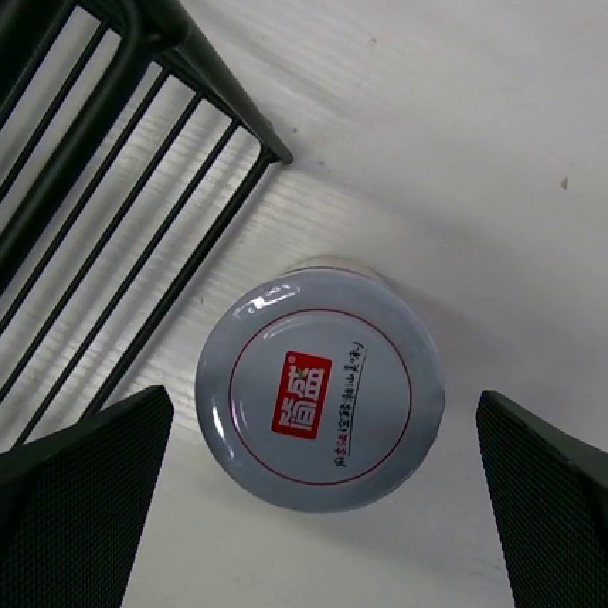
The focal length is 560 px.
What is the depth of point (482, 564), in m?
0.240
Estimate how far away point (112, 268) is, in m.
0.221
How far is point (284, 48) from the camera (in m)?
0.208
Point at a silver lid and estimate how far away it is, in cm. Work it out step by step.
Pixel: (321, 393)
Endpoints: (234, 477), (406, 305)
Apparent size = √((406 - 234)² + (477 - 305)²) = 243 px
True size ≈ 5.9 cm
Distance from the camera = focal length · true size / apparent size = 560 · 5.9 / 243 = 13.6 cm
